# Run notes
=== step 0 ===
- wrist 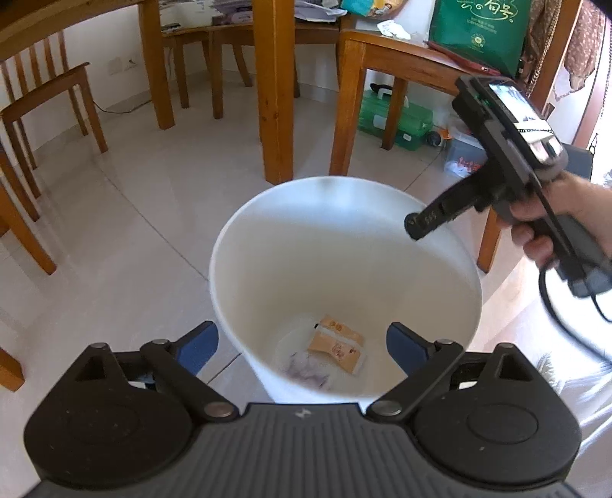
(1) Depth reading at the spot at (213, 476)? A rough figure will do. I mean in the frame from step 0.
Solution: 4 centimeters
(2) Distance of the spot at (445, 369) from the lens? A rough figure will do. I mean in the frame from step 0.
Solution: 7 centimeters
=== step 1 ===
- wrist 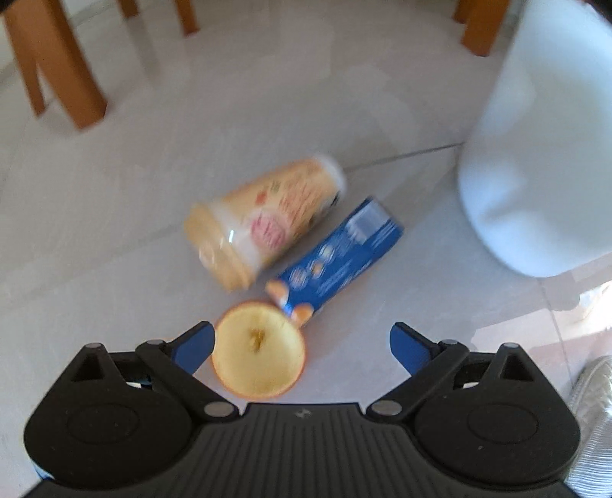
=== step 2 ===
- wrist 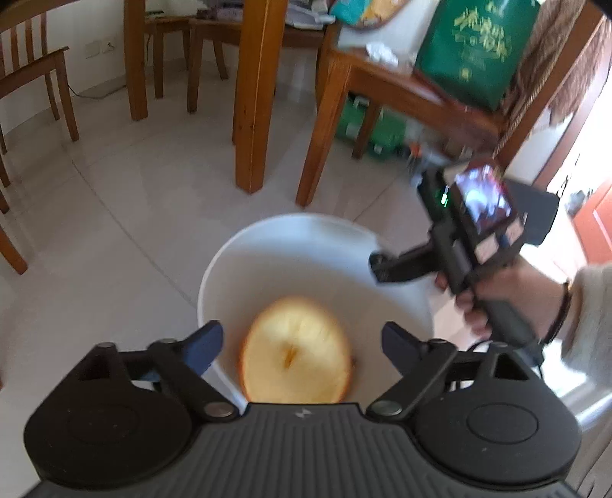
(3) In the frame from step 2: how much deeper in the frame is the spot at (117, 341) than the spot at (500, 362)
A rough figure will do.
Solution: 35 centimeters
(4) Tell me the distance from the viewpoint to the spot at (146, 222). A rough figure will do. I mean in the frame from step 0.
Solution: 60 centimeters
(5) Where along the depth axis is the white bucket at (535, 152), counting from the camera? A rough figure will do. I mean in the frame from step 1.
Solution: 15 centimeters
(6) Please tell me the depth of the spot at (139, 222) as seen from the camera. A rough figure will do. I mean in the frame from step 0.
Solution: 59 centimeters
